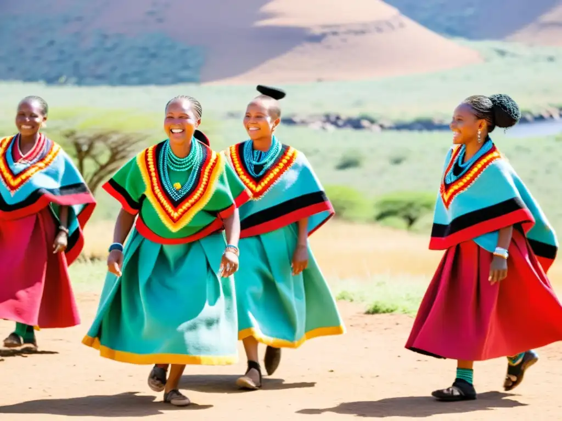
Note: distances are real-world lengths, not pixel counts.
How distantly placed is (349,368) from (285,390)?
234 cm

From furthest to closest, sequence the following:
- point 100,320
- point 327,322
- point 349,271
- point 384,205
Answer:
point 384,205 → point 349,271 → point 327,322 → point 100,320

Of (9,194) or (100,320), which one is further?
(9,194)

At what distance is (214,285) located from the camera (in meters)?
14.7

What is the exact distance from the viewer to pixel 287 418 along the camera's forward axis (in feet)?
45.8

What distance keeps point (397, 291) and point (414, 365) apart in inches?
307

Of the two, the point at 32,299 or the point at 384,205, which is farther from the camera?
the point at 384,205

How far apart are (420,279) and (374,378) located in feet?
44.5

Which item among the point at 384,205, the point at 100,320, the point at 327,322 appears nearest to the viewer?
the point at 100,320

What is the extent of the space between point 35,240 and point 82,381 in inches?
93.0

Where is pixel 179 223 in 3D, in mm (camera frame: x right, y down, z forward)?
(-640, 85, 14618)

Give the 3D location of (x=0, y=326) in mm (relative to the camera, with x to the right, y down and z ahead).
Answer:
(-2709, 1122, 22347)

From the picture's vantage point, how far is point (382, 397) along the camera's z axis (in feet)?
52.0

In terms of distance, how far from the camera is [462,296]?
1549 centimetres

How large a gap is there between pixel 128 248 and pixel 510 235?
2511 millimetres

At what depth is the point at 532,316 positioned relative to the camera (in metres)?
15.5

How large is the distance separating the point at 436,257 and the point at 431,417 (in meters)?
29.0

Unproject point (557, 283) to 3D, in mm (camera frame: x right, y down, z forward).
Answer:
(4362, 1148, 36483)

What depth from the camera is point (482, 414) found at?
14.3 metres

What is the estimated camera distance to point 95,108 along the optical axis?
52.3 m

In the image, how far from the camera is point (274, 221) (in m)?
16.9

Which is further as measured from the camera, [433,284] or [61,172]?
[61,172]

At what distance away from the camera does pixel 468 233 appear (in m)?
15.4
